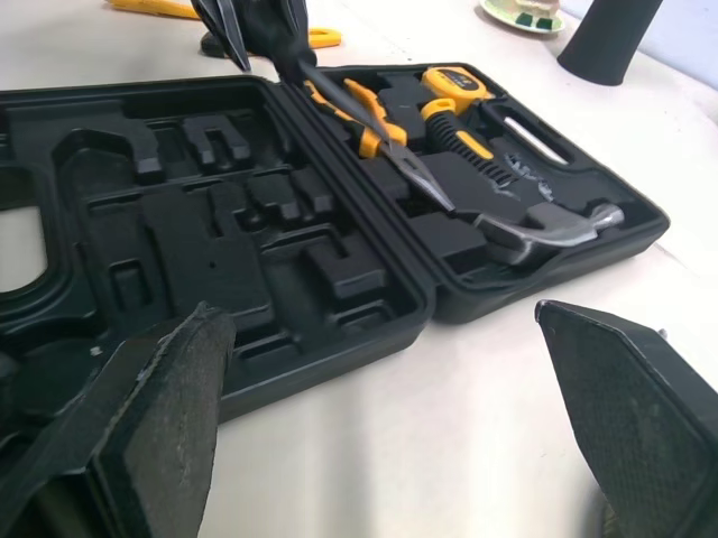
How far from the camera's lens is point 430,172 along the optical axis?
0.270 meters

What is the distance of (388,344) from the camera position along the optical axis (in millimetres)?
178

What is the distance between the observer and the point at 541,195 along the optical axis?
10.65 inches

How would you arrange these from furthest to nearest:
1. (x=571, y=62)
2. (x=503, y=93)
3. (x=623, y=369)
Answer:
(x=571, y=62) > (x=503, y=93) > (x=623, y=369)

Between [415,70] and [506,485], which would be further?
[415,70]

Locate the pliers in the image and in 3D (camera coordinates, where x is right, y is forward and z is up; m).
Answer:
(381, 135), at (0.014, 0.276, 0.085)

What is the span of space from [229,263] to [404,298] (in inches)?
3.12

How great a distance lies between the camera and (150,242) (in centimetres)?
20.2

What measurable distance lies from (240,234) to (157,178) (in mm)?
65

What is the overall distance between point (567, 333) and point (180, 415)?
75mm

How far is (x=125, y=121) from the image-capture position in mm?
253

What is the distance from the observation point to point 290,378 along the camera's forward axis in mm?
159

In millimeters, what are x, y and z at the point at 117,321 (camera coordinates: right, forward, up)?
(-96, 173, -20)

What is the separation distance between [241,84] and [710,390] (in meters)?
0.294

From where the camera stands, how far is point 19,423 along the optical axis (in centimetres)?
14.0

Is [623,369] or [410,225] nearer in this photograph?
[623,369]

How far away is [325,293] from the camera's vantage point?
19.7 centimetres

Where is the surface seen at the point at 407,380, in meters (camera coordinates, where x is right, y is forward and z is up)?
(0.020, 0.183, -0.046)
